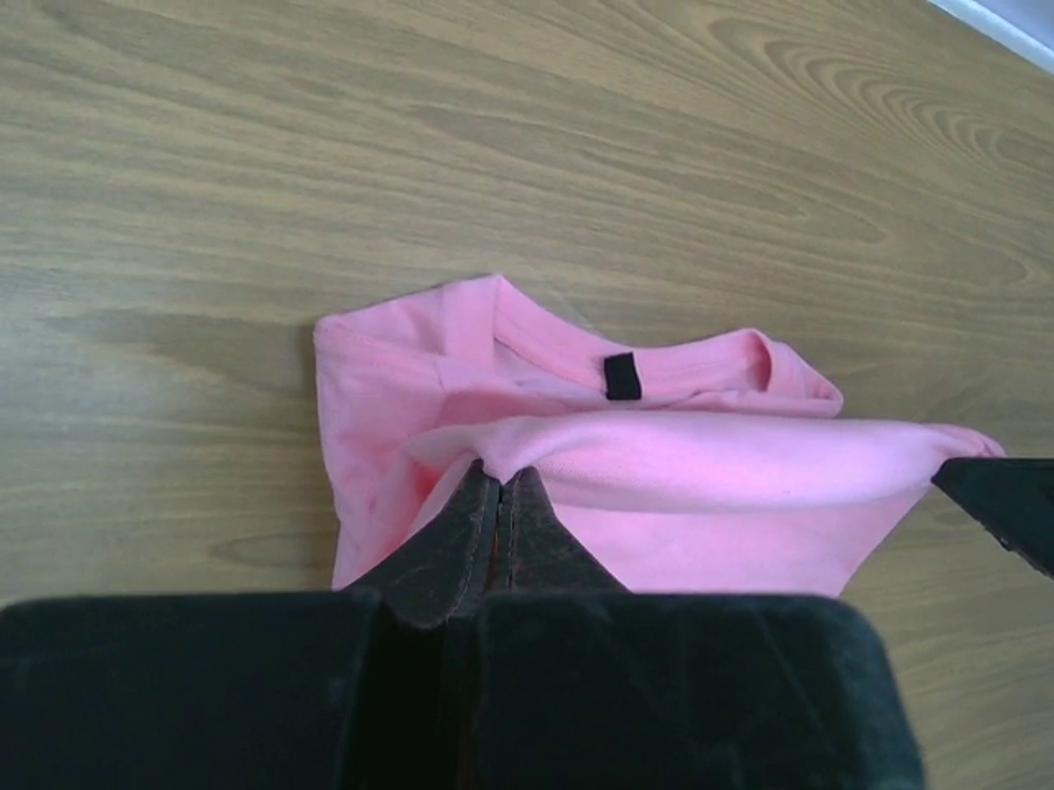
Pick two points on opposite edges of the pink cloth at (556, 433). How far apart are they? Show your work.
Physical size: about 27.1 cm
Endpoints: (321, 430), (992, 441)
Size in pixels = sqrt((992 - 321)^2 + (441 - 430)^2) = 671 px
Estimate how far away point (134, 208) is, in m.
0.203
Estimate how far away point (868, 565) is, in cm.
37.6
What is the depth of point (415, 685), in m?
0.050
